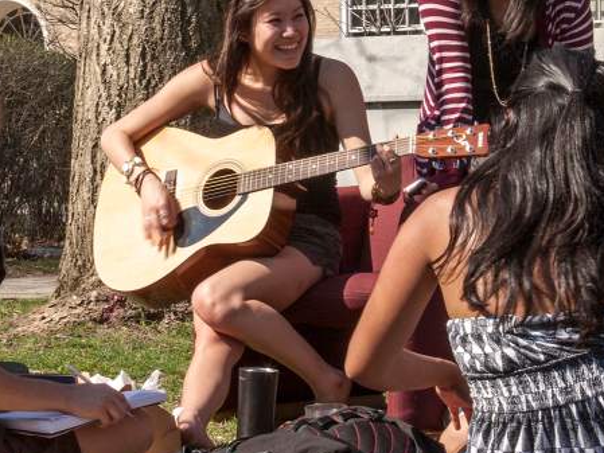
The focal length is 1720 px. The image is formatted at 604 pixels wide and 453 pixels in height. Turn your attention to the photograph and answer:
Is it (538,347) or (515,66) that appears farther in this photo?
(515,66)

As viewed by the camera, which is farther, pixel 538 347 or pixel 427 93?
pixel 427 93

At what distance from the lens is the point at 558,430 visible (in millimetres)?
3127

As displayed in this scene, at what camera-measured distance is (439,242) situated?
3.26m

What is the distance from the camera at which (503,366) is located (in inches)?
125

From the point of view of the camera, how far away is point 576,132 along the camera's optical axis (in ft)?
10.2

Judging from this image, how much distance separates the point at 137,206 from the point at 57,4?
72.4ft

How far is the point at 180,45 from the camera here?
8047mm

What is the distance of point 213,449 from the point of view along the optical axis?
402 cm

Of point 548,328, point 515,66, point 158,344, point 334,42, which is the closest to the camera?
point 548,328

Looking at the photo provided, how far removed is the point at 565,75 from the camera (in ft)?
10.3

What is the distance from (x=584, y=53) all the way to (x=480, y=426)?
28.8 inches

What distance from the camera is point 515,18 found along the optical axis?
5019 millimetres

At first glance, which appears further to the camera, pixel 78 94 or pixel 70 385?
pixel 78 94

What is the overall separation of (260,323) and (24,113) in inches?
361

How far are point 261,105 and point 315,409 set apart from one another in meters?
1.60

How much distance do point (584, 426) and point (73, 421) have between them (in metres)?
1.44

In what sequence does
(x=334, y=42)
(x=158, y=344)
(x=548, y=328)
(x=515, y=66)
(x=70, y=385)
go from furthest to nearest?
(x=334, y=42)
(x=158, y=344)
(x=515, y=66)
(x=70, y=385)
(x=548, y=328)

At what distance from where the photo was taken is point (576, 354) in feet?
10.3

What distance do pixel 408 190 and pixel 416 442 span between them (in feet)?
4.18

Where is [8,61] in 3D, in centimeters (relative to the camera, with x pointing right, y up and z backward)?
(-235, 133, -1373)

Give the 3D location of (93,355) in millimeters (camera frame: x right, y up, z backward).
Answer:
(-923, -571, -7603)

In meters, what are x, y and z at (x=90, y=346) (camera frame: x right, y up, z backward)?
(-0.97, -0.55, -7.85)
